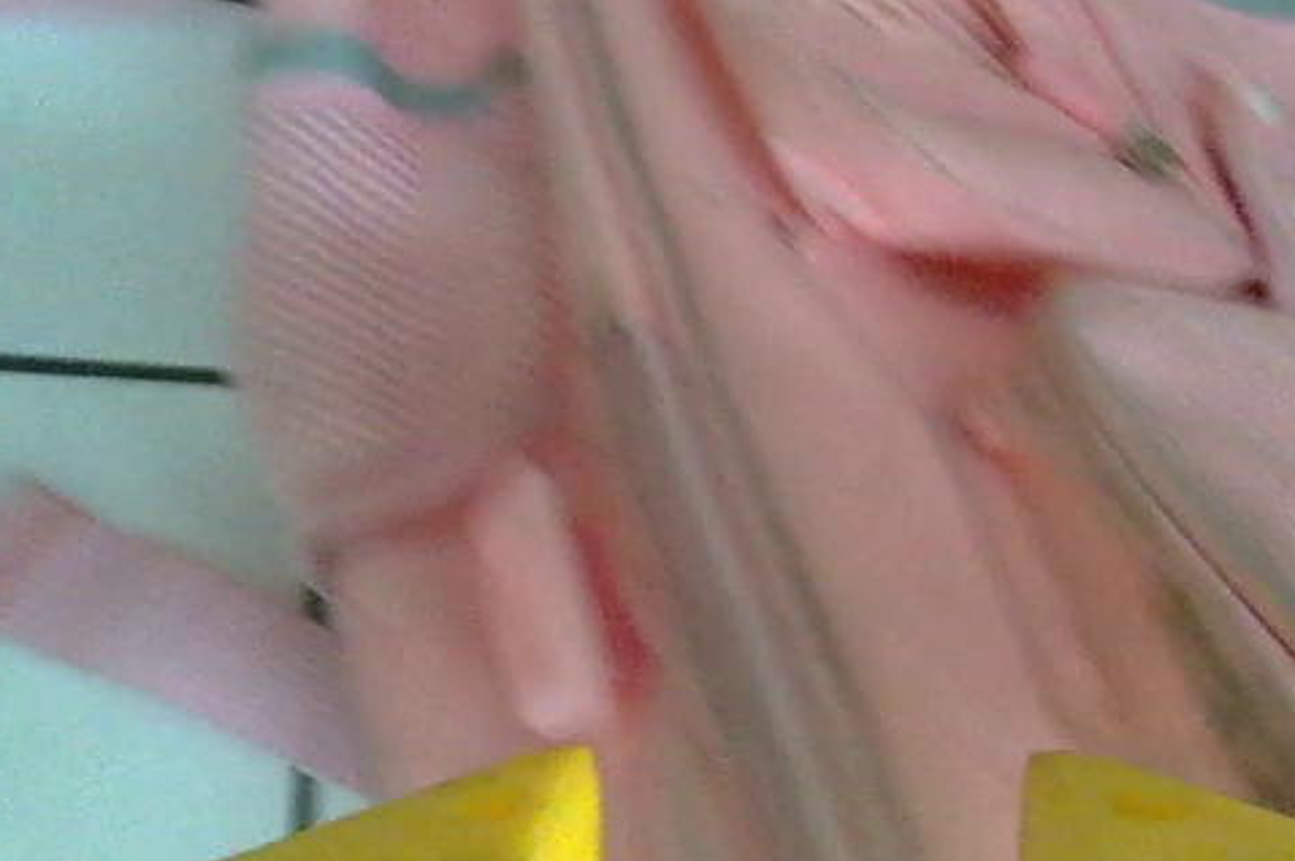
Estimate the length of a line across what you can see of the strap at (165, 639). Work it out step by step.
True size: about 2.5 cm
Endpoints: (141, 690), (202, 563)
Size in pixels = sqrt((202 - 141)^2 + (690 - 563)^2) = 141 px
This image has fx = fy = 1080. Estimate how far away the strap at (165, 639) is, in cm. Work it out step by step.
Distance from the camera = focal length * true size / size in pixels = 1080 * 2.5 / 141 = 19.1 cm
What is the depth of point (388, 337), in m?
0.186
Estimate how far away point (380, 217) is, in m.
0.191
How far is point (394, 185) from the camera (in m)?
0.193
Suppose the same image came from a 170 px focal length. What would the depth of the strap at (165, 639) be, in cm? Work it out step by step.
Distance from the camera = focal length * true size / size in pixels = 170 * 2.5 / 141 = 3.0 cm
